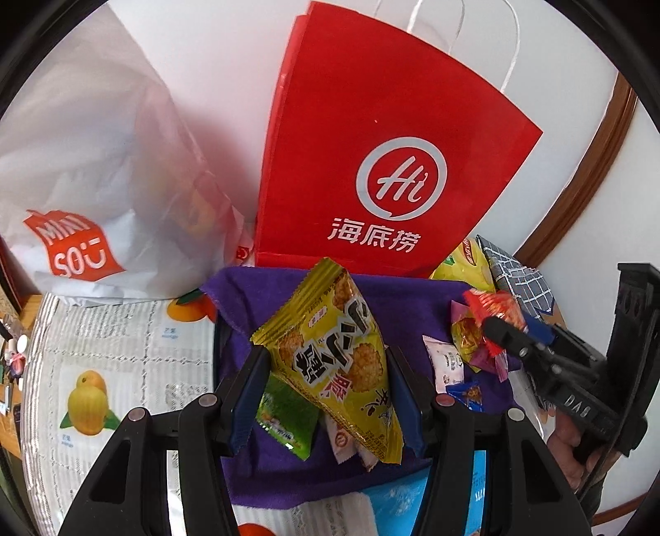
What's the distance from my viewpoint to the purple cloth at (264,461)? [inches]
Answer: 7 inches
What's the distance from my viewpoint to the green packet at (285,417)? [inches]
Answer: 6 inches
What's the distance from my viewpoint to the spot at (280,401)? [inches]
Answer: 6 inches
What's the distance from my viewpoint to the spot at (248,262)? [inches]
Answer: 11 inches
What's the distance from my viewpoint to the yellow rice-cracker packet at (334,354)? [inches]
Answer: 4 inches
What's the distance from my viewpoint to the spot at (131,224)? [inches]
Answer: 5 inches
